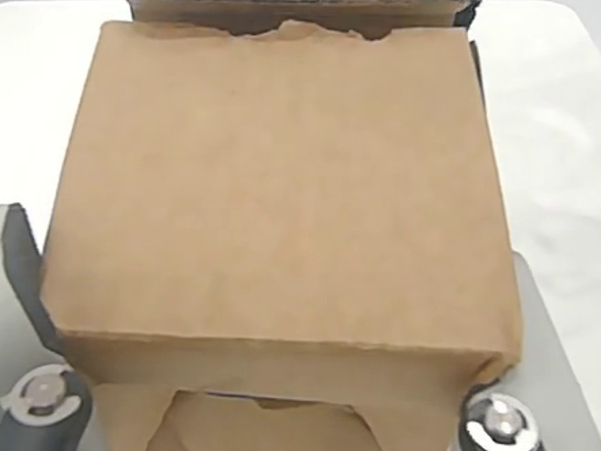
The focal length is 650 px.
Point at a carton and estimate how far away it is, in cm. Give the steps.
Pixel: (276, 190)
Edges: (45, 238), (514, 264)
Size in pixels = √((514 - 45)² + (264 - 238)²) = 470 px
Real size ≈ 7.9 cm
Depth = focal length · real size / size in pixels = 650 · 7.9 / 470 = 10.9 cm
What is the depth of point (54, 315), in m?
0.103
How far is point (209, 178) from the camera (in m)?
0.116
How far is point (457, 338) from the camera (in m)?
0.101
